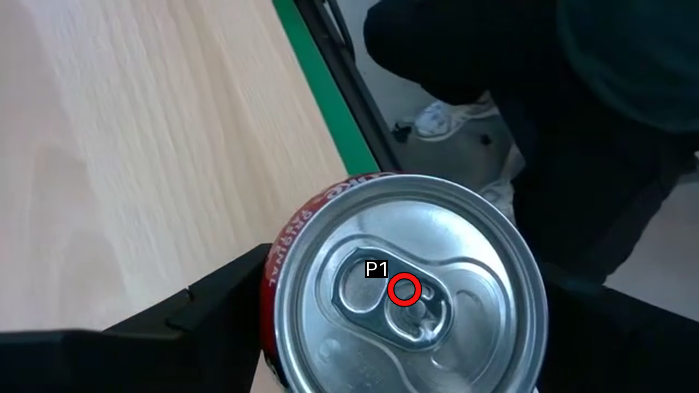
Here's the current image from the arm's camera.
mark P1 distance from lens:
3.1 inches
